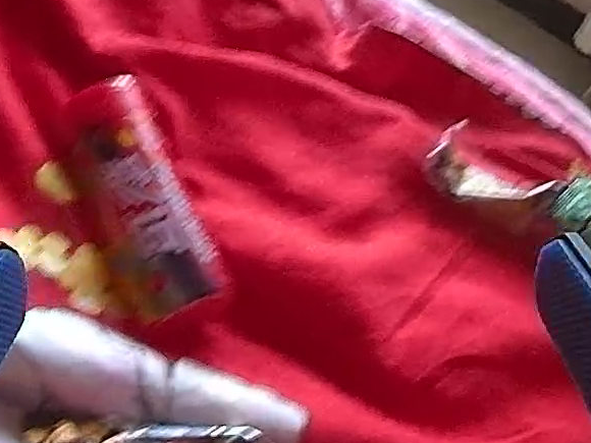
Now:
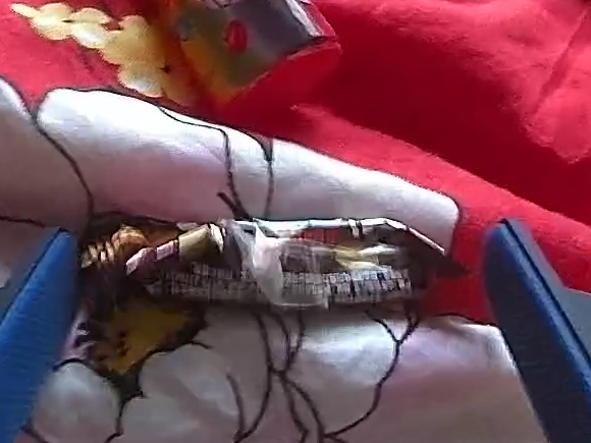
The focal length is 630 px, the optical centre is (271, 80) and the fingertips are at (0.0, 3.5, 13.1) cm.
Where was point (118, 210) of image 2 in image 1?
[62, 403]
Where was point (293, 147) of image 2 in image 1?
[191, 365]
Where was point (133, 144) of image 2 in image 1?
[76, 358]
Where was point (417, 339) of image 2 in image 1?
out of view
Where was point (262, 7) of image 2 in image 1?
[177, 262]
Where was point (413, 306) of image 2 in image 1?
out of view
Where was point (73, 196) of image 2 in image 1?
[31, 387]
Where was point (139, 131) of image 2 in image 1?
[81, 350]
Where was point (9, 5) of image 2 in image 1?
out of view
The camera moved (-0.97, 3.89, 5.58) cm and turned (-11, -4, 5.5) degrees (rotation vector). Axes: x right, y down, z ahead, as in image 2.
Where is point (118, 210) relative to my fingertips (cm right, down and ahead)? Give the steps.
In image 1: (62, 403)
Lens distortion: too large to triangulate
Estimated depth ≈ 12.1 cm
Right of the camera ≈ -3.1 cm
Down from the camera ≈ 2.6 cm
From the fingertips = (right, down, depth) - fingertips = (-3.1, 2.6, 12.1) - (0.0, 3.5, 13.1) = (-3.1, -0.9, -1.0) cm
Would the fingertips close on that exact spot? maybe
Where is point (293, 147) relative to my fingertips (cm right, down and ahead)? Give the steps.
In image 1: (191, 365)
Lens distortion: too large to triangulate
Estimated depth ≈ 13.2 cm
Right of the camera = (x - centre x) × depth / focal length = (293 - 271) × 13.2 / 630 = 0.5 cm
Down from the camera = (y - centre y) × depth / focal length = (147 - 80) × 13.2 / 630 = 1.4 cm
From the fingertips = (right, down, depth) - fingertips = (0.5, 1.4, 13.2) - (0.0, 3.5, 13.1) = (0.5, -2.1, 0.1) cm
Would the fingertips close on that exact spot? no
